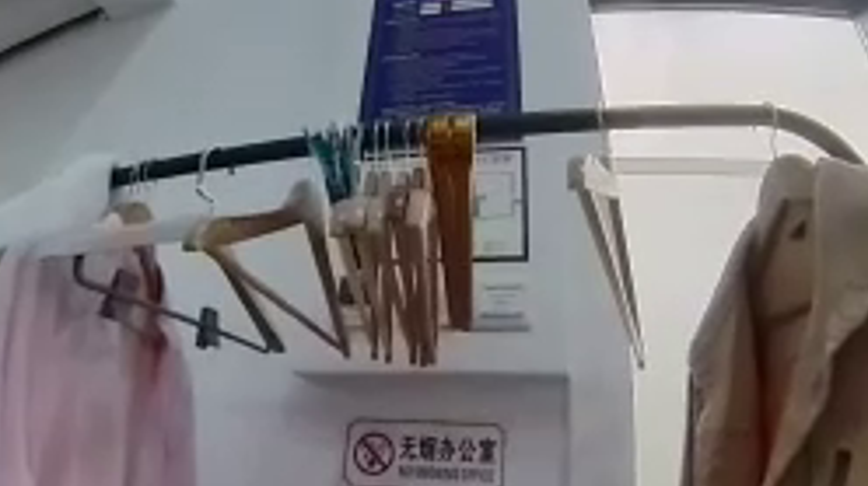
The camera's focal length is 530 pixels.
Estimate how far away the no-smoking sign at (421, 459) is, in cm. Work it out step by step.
Actual span ≈ 25.5 cm
Opposite edges: (341, 457), (505, 462)
Span in pixels = sqrt((505 - 341)^2 + (462 - 457)^2) = 164 px
Depth = focal length * actual span / span in pixels = 530 * 25.5 / 164 = 82.4 cm
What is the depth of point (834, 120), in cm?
120.2
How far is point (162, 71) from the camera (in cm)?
122.9
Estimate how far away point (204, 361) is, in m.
0.93
